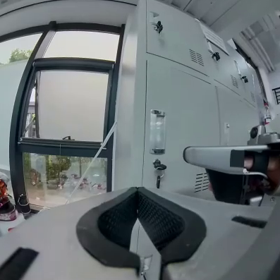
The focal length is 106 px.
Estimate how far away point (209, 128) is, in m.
0.305
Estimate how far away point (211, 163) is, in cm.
11.2
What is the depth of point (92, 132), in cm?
101.0
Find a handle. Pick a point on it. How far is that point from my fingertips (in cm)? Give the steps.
Where the fingertips would meet: at (142, 184), depth: about 11.0 cm
Handle: at (157, 131), depth: about 25.3 cm
Forward = object depth - fingertip depth = 25.3 - 11.0 = 14.3 cm
Right of the fingertips: about 4.7 cm
Down from the fingertips: about -6.3 cm
Straight-line distance = sqrt(forward^2 + right^2 + down^2) = sqrt(14.3^2 + 4.7^2 + (-6.3)^2) = 16.3 cm
